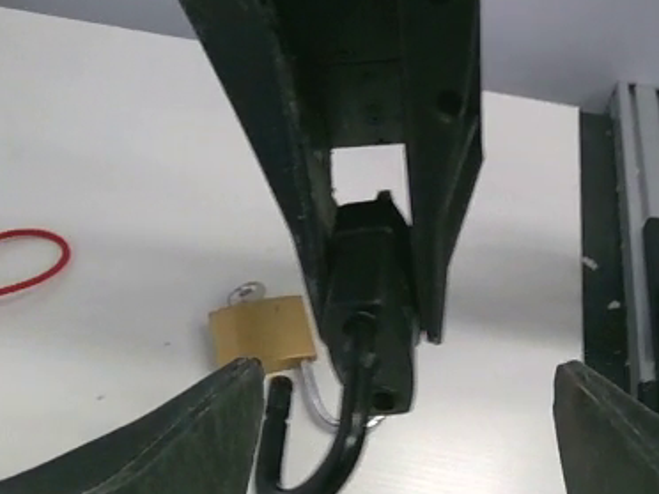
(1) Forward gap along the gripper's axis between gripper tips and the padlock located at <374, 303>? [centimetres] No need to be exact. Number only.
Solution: 4
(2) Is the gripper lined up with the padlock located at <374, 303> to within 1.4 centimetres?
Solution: no
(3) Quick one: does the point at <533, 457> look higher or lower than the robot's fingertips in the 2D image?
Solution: lower
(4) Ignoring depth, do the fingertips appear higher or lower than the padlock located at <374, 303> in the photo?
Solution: lower
